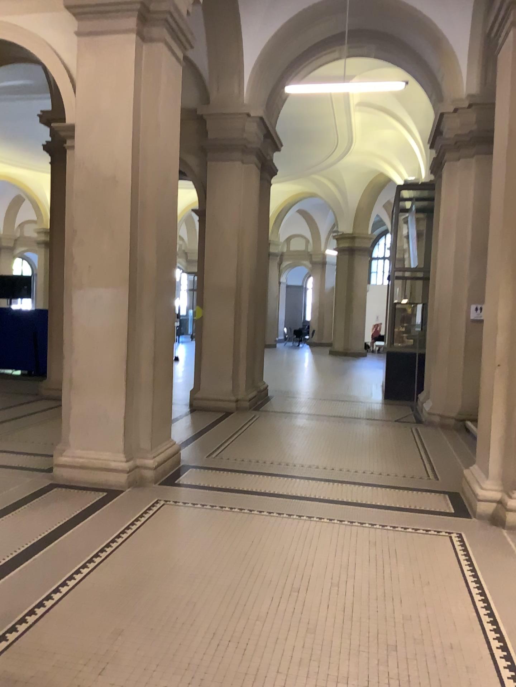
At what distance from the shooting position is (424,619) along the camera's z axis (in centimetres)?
299

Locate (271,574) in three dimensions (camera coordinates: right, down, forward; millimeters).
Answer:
(87, 1428, 3422)

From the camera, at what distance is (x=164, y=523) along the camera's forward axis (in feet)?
13.6

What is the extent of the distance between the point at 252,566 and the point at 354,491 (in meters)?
1.67

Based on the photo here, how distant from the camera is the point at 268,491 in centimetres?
489

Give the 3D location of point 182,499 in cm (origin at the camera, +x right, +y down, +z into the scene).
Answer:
(-60, 133, 466)

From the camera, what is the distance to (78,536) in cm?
384

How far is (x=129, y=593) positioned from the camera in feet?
10.3

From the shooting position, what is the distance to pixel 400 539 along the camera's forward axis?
4.05m

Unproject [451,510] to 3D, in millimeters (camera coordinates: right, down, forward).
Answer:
(1597, 1430, 4695)

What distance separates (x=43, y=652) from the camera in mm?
2576

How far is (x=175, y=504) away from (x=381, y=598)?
1.91m

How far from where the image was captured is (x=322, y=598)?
3.16m

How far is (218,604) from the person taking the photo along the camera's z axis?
121 inches
